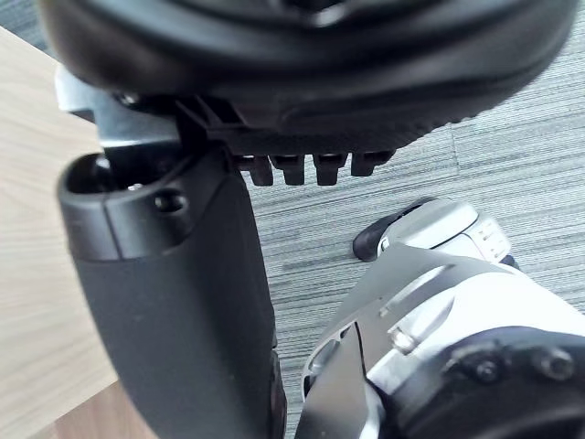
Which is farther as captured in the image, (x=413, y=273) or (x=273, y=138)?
(x=413, y=273)

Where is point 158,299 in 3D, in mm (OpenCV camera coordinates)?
(-26, 14, 52)

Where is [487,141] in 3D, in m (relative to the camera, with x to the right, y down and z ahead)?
(0.362, -0.156, 0.525)

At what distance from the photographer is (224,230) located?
0.195 feet

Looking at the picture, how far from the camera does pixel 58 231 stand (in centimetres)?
32.1

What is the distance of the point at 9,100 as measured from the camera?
11.38 inches

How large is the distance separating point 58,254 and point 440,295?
391mm

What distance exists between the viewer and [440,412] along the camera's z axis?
81 millimetres

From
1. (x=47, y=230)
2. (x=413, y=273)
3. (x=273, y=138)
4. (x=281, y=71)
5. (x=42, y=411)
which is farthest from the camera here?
(x=47, y=230)

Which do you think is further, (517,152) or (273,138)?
(517,152)

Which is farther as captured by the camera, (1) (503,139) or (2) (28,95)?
(1) (503,139)

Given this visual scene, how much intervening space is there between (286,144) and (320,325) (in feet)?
1.83

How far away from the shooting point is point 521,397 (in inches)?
2.81

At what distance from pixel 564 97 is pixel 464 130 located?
0.19 metres

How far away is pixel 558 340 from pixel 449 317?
0.102 feet

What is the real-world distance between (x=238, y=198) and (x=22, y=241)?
13.62 inches

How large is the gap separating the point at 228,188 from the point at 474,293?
0.323 ft

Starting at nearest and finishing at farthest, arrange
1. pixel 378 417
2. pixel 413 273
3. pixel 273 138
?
pixel 273 138, pixel 378 417, pixel 413 273

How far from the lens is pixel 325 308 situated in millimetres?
573

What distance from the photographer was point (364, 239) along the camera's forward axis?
54.0 cm

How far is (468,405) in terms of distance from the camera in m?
0.08

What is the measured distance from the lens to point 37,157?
31.2cm

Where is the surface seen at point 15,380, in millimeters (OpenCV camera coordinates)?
(-265, 148, 249)
